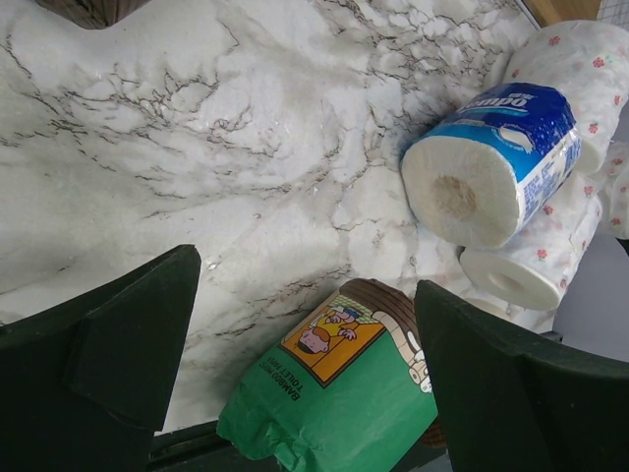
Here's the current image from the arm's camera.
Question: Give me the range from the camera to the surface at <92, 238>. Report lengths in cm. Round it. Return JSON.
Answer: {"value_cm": 20}

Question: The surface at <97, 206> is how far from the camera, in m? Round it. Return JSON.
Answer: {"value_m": 0.20}

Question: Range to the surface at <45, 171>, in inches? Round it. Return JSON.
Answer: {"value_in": 7}

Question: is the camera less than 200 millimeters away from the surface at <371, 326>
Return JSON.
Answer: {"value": false}

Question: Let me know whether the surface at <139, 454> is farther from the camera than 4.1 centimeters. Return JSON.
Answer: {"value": true}

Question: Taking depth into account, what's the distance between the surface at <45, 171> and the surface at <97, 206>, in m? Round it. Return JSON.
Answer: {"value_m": 0.03}

